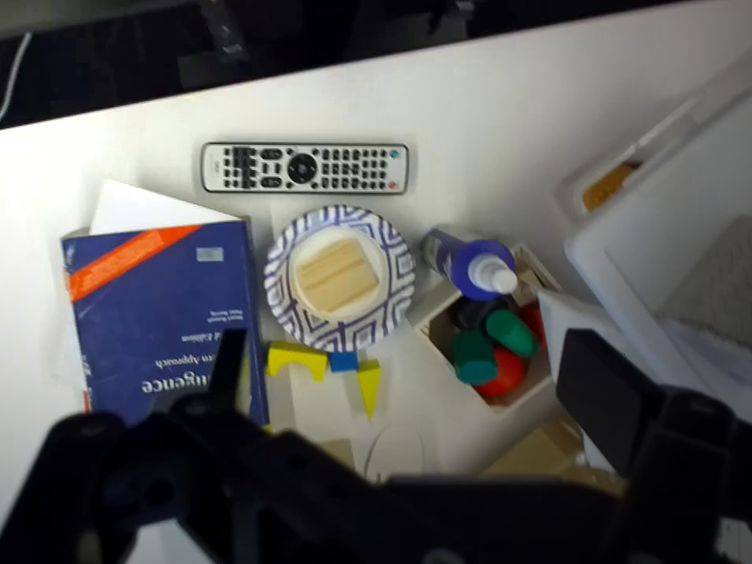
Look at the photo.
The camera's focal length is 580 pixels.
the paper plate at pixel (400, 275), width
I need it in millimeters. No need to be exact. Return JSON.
{"answer_mm": 154}
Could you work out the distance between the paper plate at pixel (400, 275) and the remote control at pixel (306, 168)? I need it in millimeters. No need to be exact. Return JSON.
{"answer_mm": 145}
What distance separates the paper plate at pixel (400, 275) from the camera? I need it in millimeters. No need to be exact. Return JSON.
{"answer_mm": 582}
